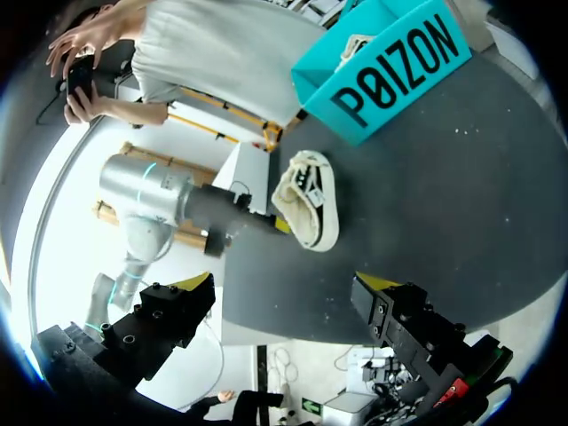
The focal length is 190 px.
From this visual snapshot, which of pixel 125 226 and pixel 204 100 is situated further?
pixel 204 100

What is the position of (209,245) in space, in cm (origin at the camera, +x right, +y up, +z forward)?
(-11.8, -5.7, 28.1)

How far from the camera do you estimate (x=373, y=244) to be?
286mm

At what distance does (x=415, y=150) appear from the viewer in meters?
0.253

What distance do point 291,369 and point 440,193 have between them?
5.479 ft

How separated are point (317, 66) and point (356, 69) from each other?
0.285 m

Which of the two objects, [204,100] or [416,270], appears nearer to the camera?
[416,270]

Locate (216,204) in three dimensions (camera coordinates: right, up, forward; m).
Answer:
(-0.108, 0.009, 0.287)

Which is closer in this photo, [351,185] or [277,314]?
[351,185]

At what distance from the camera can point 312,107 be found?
30.1 cm

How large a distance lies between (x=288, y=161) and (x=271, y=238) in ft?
0.857

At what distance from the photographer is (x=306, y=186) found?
0.368 m

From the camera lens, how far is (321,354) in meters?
1.006

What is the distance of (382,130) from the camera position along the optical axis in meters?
0.326

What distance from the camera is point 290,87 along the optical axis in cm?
52.6

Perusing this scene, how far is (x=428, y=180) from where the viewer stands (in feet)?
0.738

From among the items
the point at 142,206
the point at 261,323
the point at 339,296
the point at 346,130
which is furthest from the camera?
the point at 261,323

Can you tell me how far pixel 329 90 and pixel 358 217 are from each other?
23.4 cm

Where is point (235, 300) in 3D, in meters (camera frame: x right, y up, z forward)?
(-0.186, -0.353, 0.656)

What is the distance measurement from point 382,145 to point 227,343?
54.87 inches

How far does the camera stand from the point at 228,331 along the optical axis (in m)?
1.052

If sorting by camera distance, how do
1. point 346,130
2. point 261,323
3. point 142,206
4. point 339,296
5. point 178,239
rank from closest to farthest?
1. point 142,206
2. point 339,296
3. point 346,130
4. point 261,323
5. point 178,239

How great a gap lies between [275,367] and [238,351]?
0.388 m
